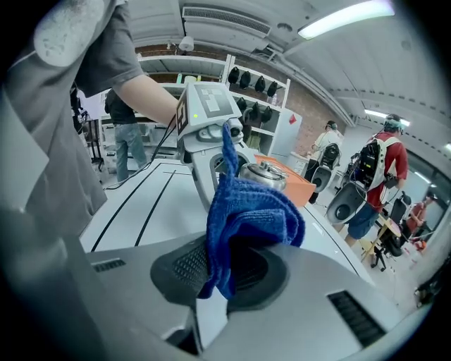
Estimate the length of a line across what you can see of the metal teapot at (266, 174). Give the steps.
Actual span ≈ 5.3 cm
Edge pixels: (243, 166), (286, 181)
Span in pixels = √((286 − 243)² + (181 − 166)²) = 46 px
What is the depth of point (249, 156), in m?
0.18
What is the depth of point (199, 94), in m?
0.11
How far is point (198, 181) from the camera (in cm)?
13.6
